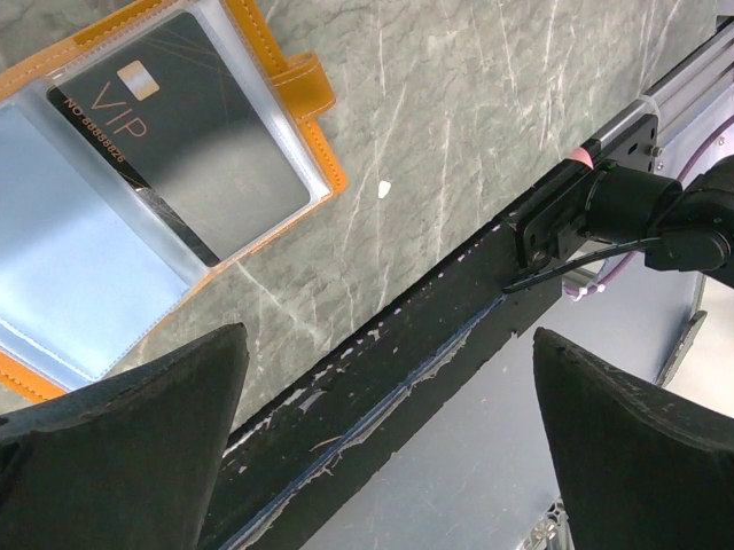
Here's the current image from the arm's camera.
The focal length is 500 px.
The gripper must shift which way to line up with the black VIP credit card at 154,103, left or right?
Easy: left.
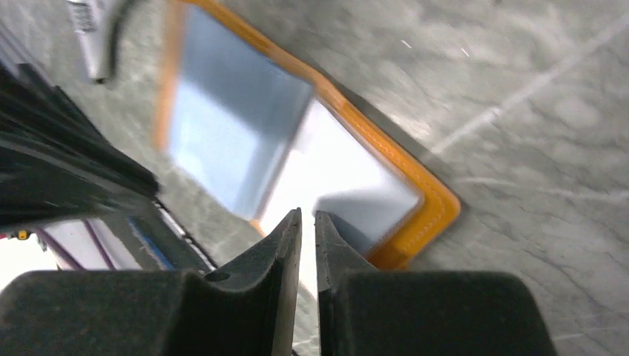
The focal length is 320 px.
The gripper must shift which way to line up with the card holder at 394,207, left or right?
Easy: right.
